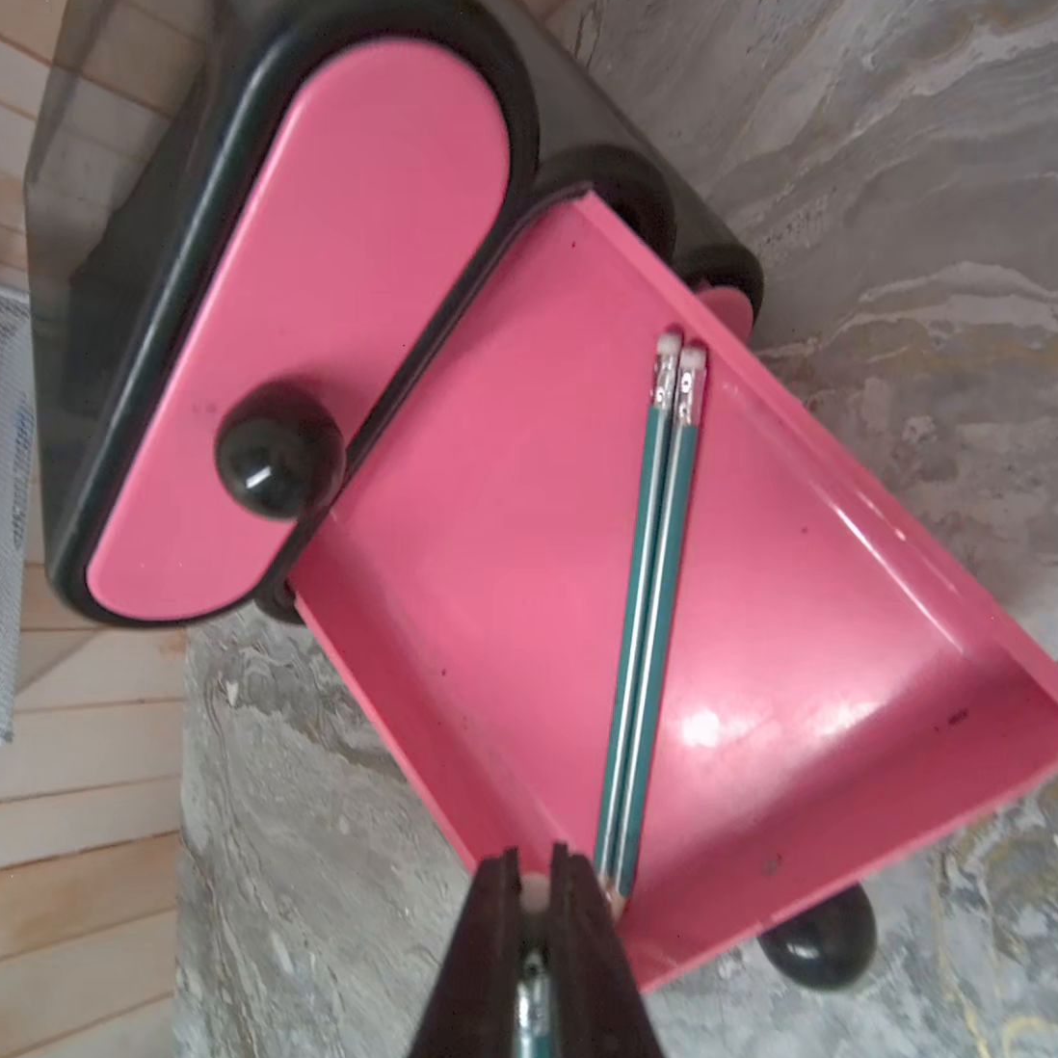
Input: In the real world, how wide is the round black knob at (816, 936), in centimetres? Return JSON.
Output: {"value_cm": 2.6}
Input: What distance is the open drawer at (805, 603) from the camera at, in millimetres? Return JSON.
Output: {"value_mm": 177}
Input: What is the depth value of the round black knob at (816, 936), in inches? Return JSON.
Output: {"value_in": 6.4}
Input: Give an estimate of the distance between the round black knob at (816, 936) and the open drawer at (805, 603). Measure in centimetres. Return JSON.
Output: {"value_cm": 7.8}
